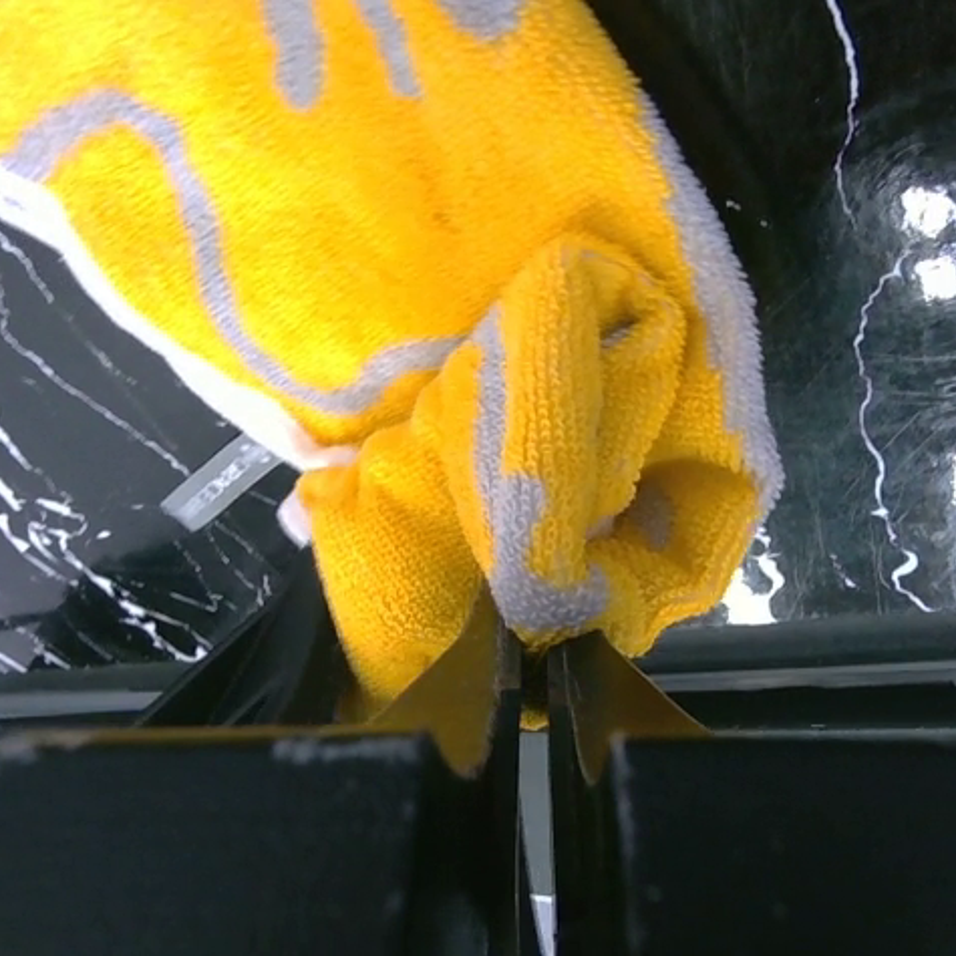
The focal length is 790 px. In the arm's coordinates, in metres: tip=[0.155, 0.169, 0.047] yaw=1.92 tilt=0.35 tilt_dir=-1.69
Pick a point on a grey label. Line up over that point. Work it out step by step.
Grey label: pixel (244, 461)
Where the gripper would land: (591, 467)
Error right in the image ≈ -0.095 m
Error up in the image ≈ -0.019 m
Image right, in the arm's axes = (cos(yaw), sin(yaw)) = (cos(1.92), sin(1.92)) = (-0.342, 0.940)
Image up, in the arm's axes = (-sin(yaw), cos(yaw)) = (-0.940, -0.342)
Move = error right × image right + error up × image up = -0.095 × (-0.342, 0.940) + (-0.019) × (-0.940, -0.342) = (0.050, -0.083) m
Goal = tip + move = (0.155, 0.169) + (0.050, -0.083) = (0.205, 0.086) m
Distance to move = √(0.050² + (-0.083)²) = 0.097 m
Lined up already (within 0.02 m)? 0.097 ≥ 0.02, so no
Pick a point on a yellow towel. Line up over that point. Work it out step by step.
Yellow towel: pixel (413, 232)
Where the gripper would land: (591, 467)
Error right in the image ≈ -0.029 m
Error up in the image ≈ 0.057 m
Image right, in the arm's axes = (cos(yaw), sin(yaw)) = (cos(1.92), sin(1.92)) = (-0.342, 0.940)
Image up, in the arm's axes = (-sin(yaw), cos(yaw)) = (-0.940, -0.342)
Move = error right × image right + error up × image up = -0.029 × (-0.342, 0.940) + 0.057 × (-0.940, -0.342) = (-0.044, -0.047) m
Goal = tip + move = (0.155, 0.169) + (-0.044, -0.047) = (0.111, 0.122) m
Distance to move = √((-0.044)² + (-0.047)²) = 0.064 m
Lined up already (within 0.02 m)? 0.064 ≥ 0.02, so no
